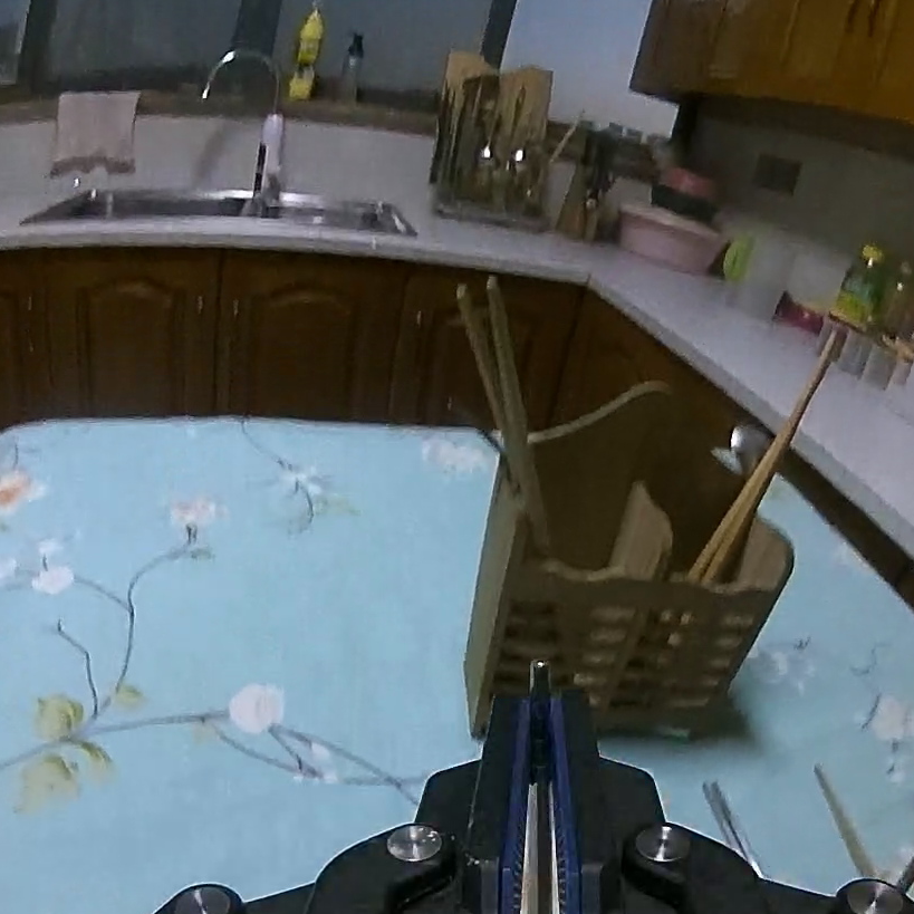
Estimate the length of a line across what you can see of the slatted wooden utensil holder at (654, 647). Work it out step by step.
Physical span: about 18.4 cm
Edge pixels: (627, 393), (628, 729)
Span in the image = sqrt((628 - 627)^2 + (729 - 393)^2) = 336 px
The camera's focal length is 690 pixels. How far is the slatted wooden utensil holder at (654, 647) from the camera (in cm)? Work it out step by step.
Depth = focal length * physical span / span in the image = 690 * 18.4 / 336 = 37.8 cm
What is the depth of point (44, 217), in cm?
101.2
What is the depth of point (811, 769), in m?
0.389
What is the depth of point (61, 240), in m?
0.940
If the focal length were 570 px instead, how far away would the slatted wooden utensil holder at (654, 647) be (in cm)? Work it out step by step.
Depth = focal length * physical span / span in the image = 570 * 18.4 / 336 = 31.2 cm
